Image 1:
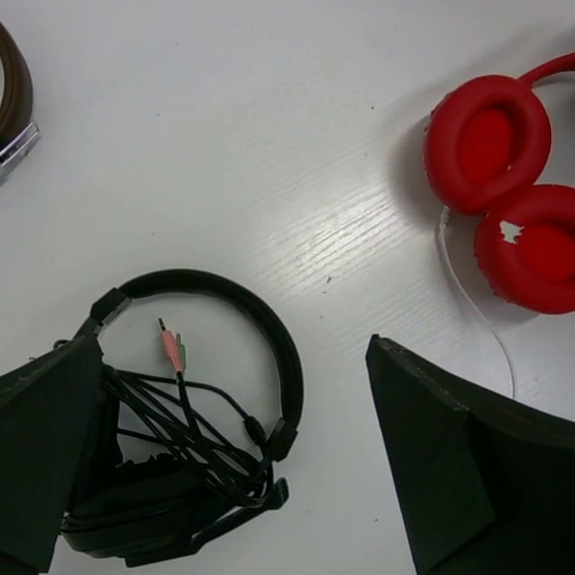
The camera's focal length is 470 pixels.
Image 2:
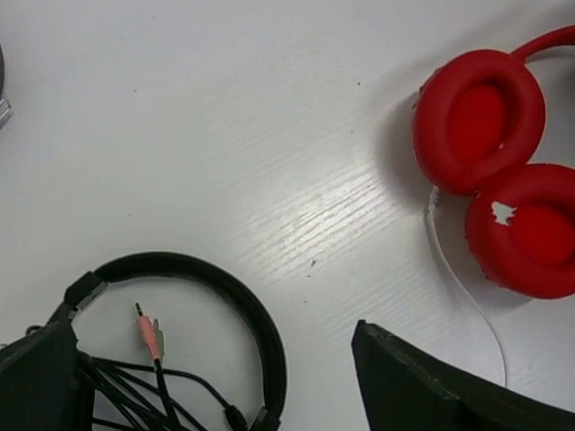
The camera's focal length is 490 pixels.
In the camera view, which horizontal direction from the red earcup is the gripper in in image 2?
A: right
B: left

B: left

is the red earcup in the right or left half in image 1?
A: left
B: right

B: right

